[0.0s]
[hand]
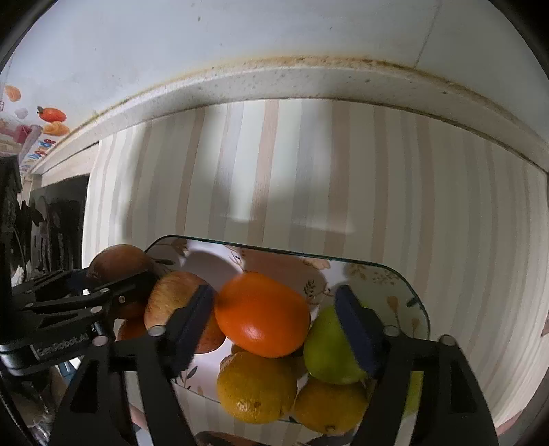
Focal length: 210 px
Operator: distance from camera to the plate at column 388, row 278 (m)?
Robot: 0.130 metres
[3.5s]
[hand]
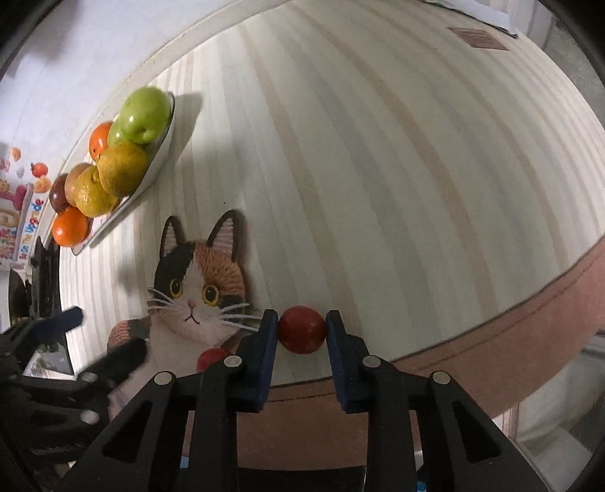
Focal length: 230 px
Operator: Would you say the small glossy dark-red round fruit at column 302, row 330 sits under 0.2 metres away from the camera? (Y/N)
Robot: Y
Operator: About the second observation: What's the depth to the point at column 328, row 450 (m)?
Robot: 0.122 metres
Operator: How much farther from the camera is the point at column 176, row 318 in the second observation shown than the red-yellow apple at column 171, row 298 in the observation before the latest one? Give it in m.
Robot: 0.046 metres
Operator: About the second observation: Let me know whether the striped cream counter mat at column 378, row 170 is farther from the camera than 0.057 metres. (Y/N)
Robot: Y
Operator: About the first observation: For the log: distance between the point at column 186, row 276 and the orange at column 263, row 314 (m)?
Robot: 0.068 metres
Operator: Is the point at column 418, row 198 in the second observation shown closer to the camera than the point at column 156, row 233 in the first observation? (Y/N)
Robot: Y
